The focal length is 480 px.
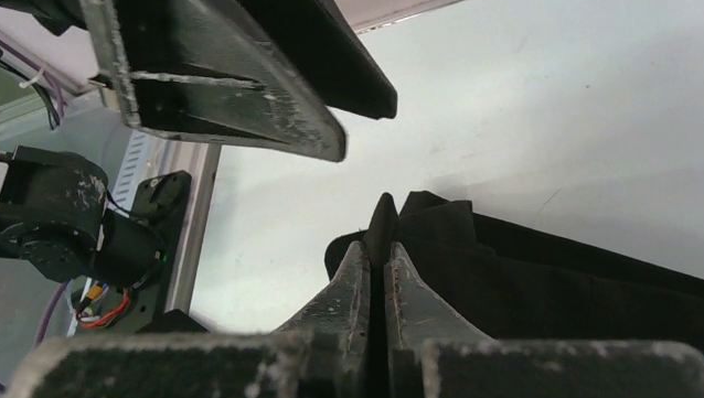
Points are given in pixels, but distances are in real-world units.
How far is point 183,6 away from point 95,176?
287 mm

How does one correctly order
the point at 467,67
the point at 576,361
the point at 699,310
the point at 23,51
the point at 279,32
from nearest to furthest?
the point at 576,361, the point at 279,32, the point at 699,310, the point at 467,67, the point at 23,51

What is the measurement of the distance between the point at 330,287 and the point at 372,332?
2.3 centimetres

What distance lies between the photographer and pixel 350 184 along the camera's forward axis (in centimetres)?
42.4

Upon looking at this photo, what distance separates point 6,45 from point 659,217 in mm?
776

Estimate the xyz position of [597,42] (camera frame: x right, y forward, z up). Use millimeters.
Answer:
(204, 380, 130)

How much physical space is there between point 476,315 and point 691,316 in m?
0.119

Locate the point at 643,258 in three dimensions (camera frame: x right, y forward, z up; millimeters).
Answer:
(187, 292, -38)

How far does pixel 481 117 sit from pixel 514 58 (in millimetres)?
65

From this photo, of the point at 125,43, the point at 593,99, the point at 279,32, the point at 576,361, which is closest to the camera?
the point at 576,361

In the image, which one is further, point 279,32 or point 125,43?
point 279,32

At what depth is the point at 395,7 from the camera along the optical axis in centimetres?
56.3

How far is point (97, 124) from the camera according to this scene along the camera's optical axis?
659mm

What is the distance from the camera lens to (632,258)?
29.3 cm

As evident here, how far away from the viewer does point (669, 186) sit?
11.95 inches

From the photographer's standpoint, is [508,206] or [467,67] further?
[467,67]

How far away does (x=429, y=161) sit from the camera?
1.308ft

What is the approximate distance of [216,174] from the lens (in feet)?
1.671

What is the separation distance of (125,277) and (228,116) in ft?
1.055

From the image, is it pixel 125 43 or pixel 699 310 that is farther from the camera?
pixel 699 310

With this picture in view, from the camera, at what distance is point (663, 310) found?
259mm

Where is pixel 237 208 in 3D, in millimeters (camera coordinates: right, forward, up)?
(-110, 470, -10)

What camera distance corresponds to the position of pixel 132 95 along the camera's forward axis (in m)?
0.175
